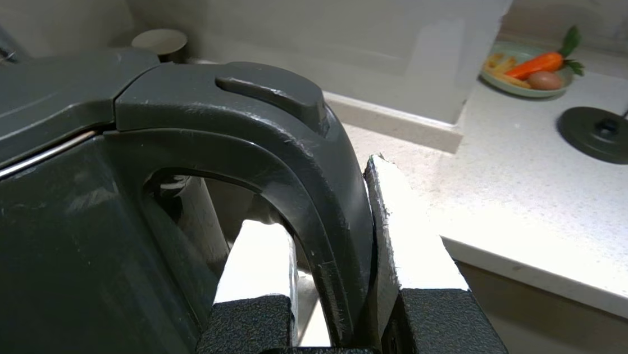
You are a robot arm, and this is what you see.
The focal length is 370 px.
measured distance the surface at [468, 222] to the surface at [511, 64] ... 46 cm
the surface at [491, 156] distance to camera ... 62 cm
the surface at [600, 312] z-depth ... 50 cm
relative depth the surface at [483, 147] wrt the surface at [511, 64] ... -17 cm
